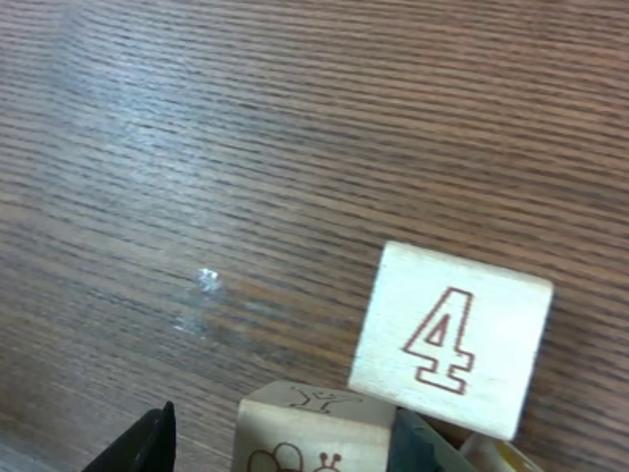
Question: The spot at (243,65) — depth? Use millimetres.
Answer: 140 mm

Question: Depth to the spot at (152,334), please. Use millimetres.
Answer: 139 mm

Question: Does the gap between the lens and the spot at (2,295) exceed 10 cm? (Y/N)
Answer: Y

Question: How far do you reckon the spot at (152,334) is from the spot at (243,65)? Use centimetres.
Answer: 7.8 cm

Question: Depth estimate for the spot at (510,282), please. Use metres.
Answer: 0.093 m

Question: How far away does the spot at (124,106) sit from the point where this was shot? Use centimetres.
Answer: 14.7 cm

